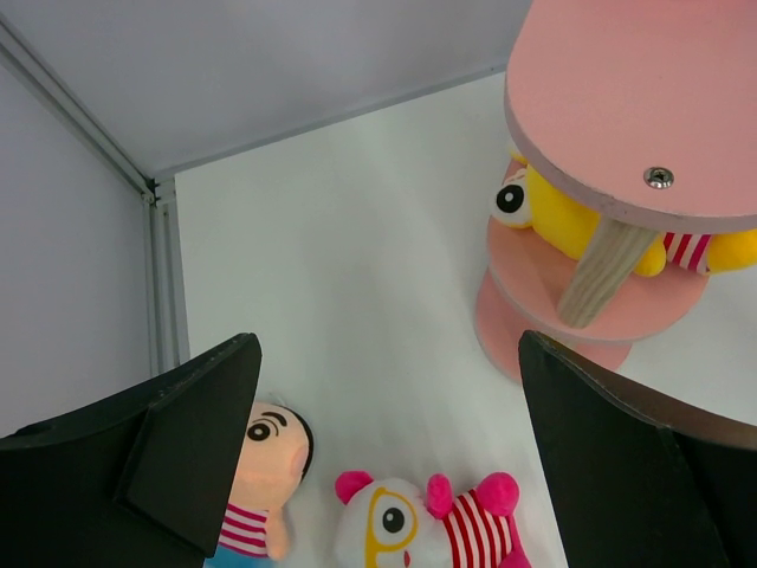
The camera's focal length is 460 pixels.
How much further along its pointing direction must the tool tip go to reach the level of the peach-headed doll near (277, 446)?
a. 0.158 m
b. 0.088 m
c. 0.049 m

b

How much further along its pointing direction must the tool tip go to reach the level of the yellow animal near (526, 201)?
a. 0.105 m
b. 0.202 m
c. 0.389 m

b

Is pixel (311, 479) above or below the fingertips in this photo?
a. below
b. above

a

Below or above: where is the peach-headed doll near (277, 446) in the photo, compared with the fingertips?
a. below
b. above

a

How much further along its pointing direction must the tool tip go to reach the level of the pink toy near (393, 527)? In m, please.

0.017 m.

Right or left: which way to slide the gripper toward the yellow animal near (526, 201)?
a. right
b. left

a

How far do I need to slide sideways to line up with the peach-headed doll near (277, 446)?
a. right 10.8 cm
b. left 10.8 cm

b

